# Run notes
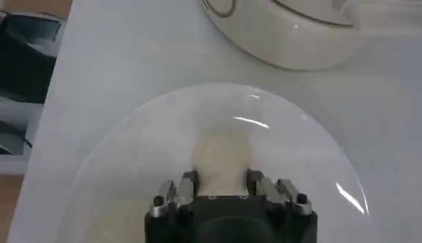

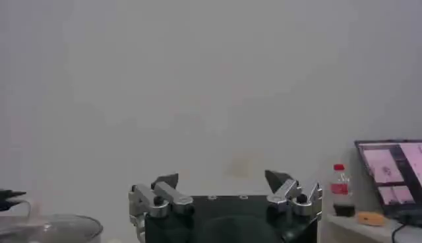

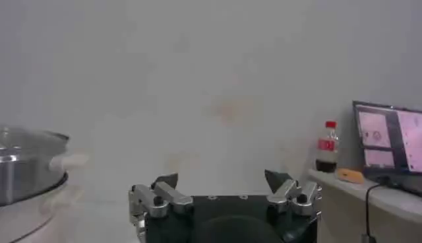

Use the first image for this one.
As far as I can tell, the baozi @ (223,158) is 221 mm from the camera.
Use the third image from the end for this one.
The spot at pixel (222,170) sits 213 mm from the camera.
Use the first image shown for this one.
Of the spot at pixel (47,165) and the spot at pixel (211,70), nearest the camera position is the spot at pixel (47,165).
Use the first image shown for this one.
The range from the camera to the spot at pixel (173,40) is 279 mm.
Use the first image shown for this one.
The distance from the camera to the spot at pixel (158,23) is 283 mm.
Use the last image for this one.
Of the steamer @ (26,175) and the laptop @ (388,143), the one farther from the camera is the laptop.
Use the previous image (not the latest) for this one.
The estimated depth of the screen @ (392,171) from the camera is 779 mm.
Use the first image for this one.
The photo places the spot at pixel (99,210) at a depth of 194 mm.
